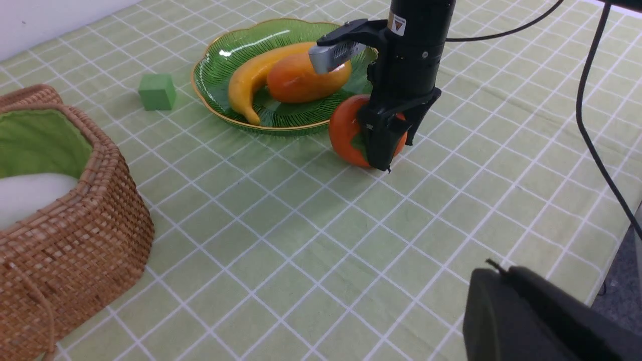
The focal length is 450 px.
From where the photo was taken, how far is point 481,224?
0.486 metres

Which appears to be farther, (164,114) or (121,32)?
(121,32)

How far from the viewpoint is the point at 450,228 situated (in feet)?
1.583

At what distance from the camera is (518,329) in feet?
0.297

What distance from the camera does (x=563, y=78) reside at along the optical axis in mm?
664

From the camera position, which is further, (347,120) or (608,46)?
(608,46)

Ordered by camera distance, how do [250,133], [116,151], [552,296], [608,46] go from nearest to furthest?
[552,296]
[116,151]
[250,133]
[608,46]

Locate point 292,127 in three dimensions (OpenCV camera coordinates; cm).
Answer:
(-3.8, -6.9, 53.7)

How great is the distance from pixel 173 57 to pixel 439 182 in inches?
18.11

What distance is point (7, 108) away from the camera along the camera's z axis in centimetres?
41.9

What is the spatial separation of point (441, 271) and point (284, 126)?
265 millimetres

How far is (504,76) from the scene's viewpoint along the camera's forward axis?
0.670 meters

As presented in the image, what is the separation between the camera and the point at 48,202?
37.8 cm

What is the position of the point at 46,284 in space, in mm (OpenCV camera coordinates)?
(-219, 78, 358)

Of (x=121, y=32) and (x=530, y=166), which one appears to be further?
(x=121, y=32)

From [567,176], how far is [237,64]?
1.485ft

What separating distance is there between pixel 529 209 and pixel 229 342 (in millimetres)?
343

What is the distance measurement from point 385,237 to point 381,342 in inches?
4.53

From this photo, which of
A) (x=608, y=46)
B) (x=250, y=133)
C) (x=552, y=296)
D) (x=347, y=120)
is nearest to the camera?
(x=552, y=296)

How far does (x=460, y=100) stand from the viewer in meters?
0.632

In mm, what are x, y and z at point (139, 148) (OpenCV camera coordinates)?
(-231, -47, 565)

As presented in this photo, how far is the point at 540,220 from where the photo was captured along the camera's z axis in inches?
19.22

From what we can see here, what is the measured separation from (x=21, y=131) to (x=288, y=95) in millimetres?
288
